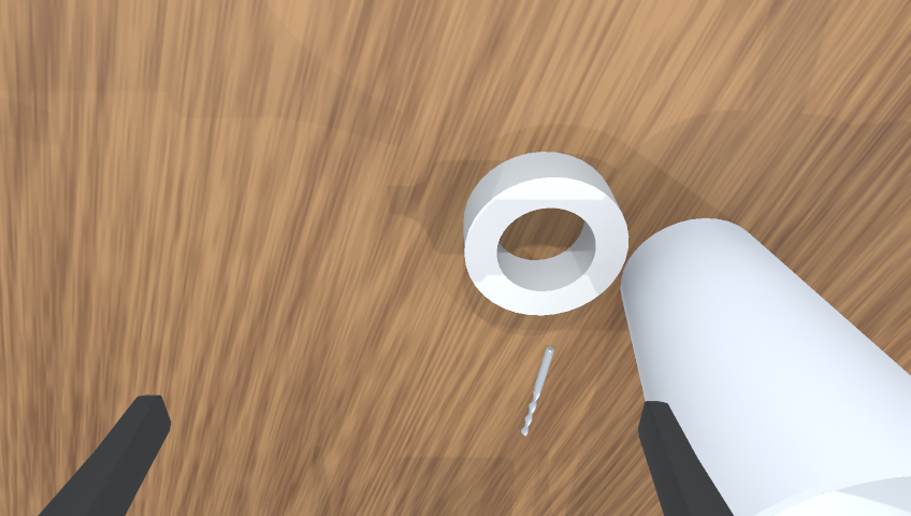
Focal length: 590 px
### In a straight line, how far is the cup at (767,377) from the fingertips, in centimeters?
It measures 8.5 cm.

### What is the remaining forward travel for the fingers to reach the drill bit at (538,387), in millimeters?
97 mm more.

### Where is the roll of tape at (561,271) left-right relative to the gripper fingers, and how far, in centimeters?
Probably 4.6 cm to the right.

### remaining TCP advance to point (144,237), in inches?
Roughly 3.8 in ahead of the tips.

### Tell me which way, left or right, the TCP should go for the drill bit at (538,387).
For the drill bit at (538,387), it's right.

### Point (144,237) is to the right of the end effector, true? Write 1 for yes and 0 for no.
0

